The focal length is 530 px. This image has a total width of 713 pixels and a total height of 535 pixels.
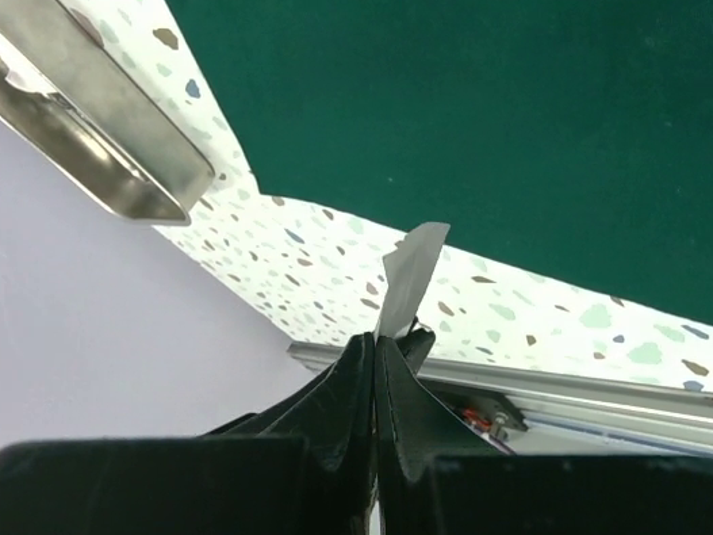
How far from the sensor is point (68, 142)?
514 millimetres

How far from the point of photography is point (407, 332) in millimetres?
158

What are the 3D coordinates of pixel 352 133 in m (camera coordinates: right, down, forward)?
(-0.002, -0.076, 0.306)

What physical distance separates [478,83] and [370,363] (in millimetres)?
161

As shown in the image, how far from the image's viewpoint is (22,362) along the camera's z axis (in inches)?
24.12

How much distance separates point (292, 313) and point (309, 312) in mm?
46

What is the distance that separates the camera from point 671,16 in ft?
0.554

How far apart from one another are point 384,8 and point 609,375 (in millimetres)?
308

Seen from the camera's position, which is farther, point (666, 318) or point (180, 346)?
point (180, 346)

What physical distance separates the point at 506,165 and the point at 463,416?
38.9 cm

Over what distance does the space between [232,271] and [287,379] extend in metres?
0.248

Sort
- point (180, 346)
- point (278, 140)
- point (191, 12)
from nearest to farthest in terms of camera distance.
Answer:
point (191, 12) → point (278, 140) → point (180, 346)

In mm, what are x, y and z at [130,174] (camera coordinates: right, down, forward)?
(-223, -92, 537)

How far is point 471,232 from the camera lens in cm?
32.5

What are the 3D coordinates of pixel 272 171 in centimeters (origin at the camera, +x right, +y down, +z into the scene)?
(-6.0, -6.9, 38.8)

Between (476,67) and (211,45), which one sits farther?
(211,45)

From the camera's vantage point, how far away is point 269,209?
17.63 inches

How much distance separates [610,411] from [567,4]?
35.5 centimetres

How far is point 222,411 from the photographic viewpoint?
75.9 centimetres

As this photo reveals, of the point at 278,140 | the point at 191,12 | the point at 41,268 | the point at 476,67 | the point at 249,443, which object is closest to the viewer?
the point at 249,443

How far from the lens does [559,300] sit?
341 mm

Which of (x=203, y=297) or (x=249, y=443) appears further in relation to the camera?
(x=203, y=297)

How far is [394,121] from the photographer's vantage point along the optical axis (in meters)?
0.279
